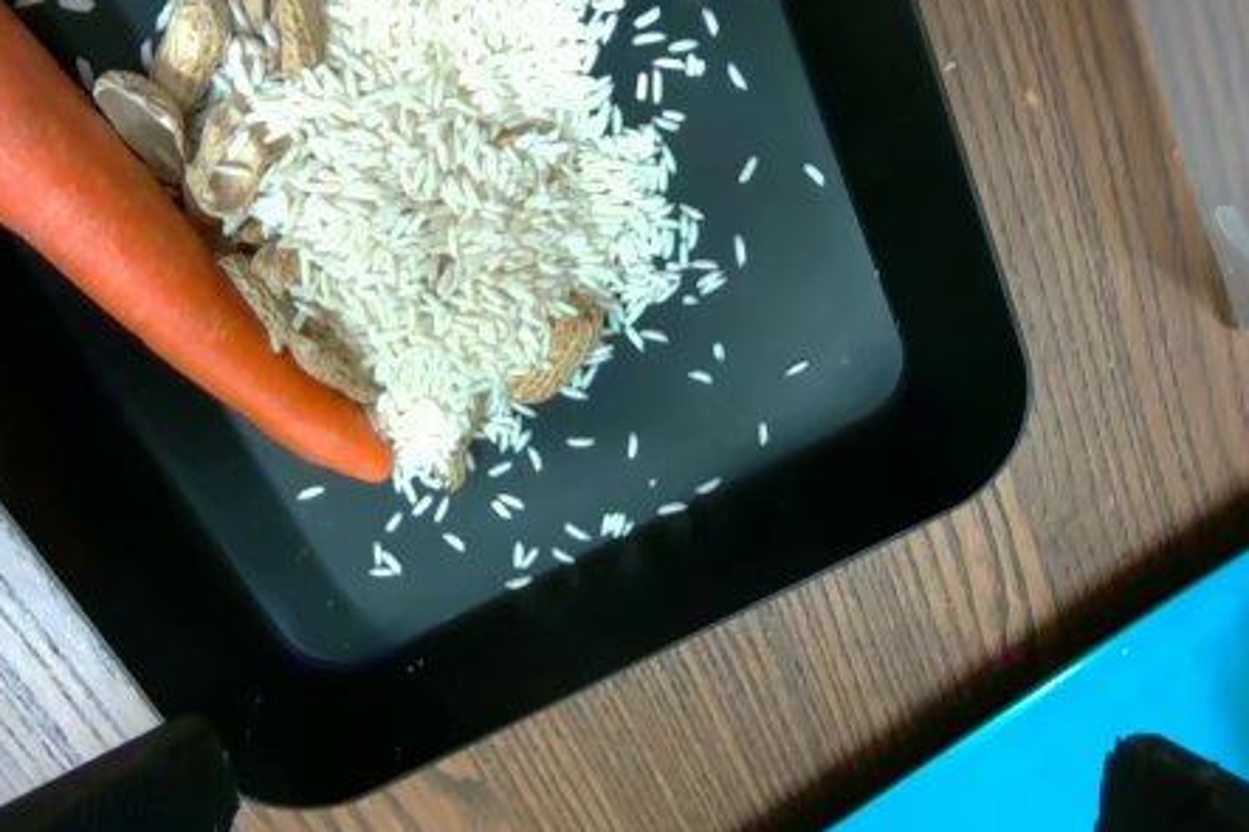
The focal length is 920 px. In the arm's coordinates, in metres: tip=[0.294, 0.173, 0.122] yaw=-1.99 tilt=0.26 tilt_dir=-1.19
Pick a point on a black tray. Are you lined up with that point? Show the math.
Black tray: pixel (348, 672)
Where the gripper would land: (569, 445)
Error right in the picture ≈ -0.054 m
Error up in the picture ≈ -0.055 m
Picture right, in the arm's axes = (cos(yaw), sin(yaw)) = (cos(-1.99), sin(-1.99)) = (-0.407, -0.913)
Picture up, in the arm's axes = (-sin(yaw), cos(yaw)) = (0.913, -0.407)
Move = error right × picture right + error up × picture up = -0.054 × (-0.407, -0.913) + (-0.055) × (0.913, -0.407) = (-0.028, 0.072) m
Target = tip + move = (0.294, 0.173) + (-0.028, 0.072) = (0.266, 0.245) m
Distance to move = √((-0.028)² + 0.072²) = 0.077 m
Lined up (within 0.02 m)? 0.077 ≥ 0.02, so no
